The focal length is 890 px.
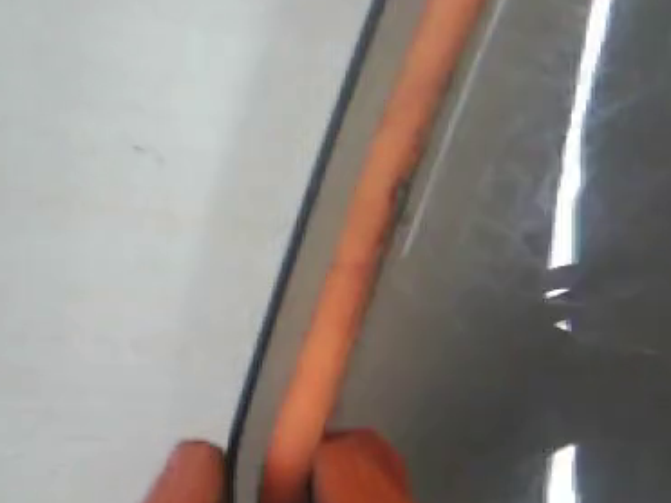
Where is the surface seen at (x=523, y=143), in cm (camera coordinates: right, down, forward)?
(3.4, -2.0, 16.7)

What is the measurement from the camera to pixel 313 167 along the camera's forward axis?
0.160 m

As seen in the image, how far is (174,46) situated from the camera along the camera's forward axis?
0.151 meters

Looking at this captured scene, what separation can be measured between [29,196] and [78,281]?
17 mm

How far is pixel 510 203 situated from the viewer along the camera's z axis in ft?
0.554

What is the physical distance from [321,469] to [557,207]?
0.279 ft

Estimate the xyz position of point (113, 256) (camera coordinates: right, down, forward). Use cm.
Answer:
(-3.9, 0.1, 15.5)

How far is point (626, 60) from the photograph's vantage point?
6.56 inches

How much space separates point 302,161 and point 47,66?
0.047 meters

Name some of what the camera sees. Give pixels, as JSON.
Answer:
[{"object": "orange seal", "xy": [413, 105]}]

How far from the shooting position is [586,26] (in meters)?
0.165

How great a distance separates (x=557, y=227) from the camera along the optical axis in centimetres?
17.1

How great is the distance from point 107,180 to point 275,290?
0.036 m

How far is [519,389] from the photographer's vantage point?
17.4 centimetres

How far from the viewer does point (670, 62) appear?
16.8 cm
